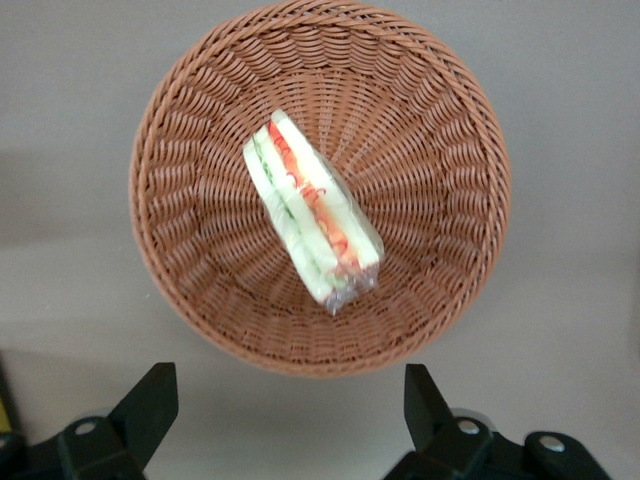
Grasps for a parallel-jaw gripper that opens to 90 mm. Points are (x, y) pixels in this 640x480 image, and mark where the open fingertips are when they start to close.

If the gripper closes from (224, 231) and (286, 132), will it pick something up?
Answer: No

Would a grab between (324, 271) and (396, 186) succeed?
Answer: No

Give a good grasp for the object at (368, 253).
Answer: [[293, 281], [366, 199]]

